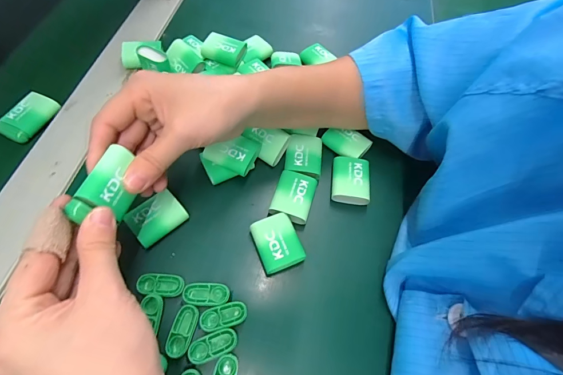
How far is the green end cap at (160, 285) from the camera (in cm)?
24.4
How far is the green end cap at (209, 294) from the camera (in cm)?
24.6
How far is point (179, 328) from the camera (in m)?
0.229
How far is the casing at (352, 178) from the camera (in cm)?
30.0
